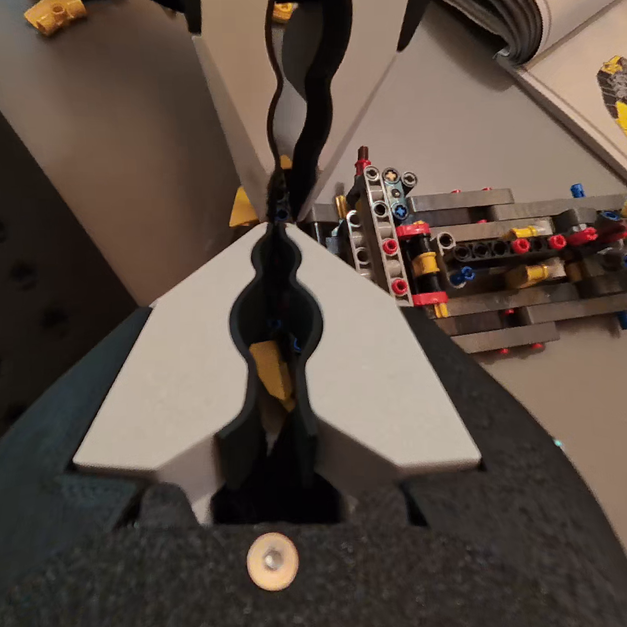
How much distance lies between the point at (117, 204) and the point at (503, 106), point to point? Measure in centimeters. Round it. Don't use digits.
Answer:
twenty-one centimetres
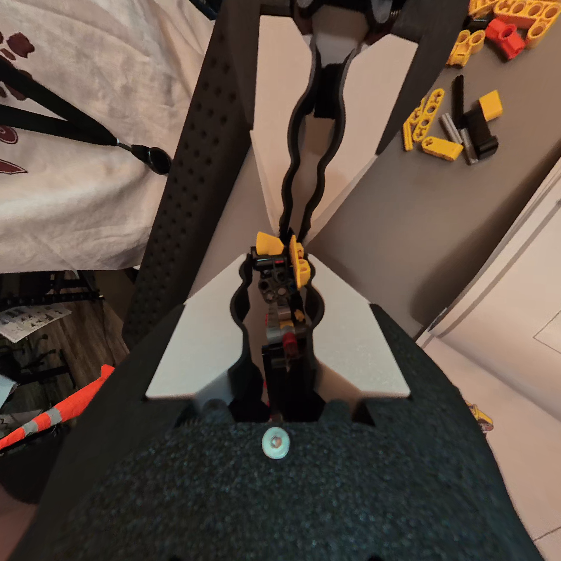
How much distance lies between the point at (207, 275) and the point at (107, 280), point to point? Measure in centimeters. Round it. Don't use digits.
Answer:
thirty-three centimetres
